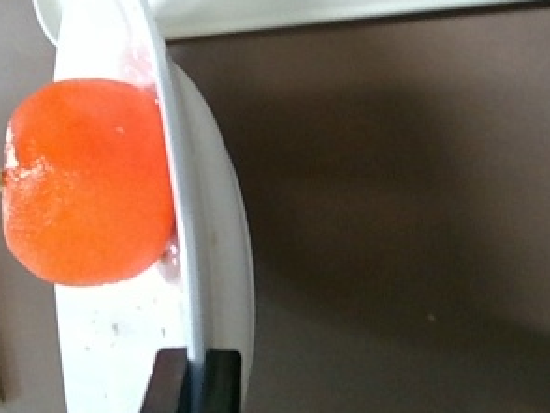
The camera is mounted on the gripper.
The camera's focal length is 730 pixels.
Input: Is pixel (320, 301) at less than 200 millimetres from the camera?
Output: no
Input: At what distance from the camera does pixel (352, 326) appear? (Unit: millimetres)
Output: 250
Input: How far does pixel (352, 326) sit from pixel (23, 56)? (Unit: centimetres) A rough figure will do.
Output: 26
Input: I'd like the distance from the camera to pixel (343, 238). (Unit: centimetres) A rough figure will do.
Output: 24
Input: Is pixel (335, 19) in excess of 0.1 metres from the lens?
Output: yes
